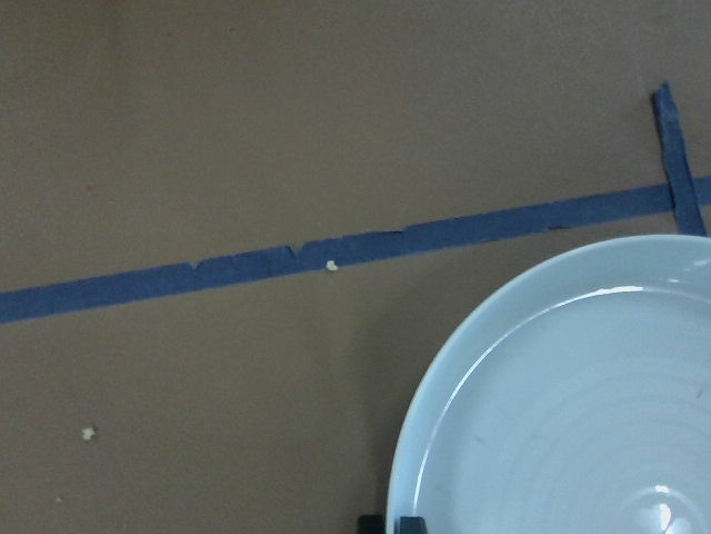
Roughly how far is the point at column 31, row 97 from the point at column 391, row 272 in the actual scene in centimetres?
13.2 centimetres.
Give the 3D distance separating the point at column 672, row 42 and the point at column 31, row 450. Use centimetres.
25.5 centimetres.
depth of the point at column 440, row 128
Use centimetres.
17.6 centimetres.
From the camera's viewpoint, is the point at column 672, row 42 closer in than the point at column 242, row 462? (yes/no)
No.
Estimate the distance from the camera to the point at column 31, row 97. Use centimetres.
17.0 centimetres.
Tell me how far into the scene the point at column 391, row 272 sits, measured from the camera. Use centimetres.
17.0 centimetres.
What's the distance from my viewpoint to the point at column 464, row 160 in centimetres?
17.6 centimetres.
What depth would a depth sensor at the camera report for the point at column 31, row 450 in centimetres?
15.8 centimetres.
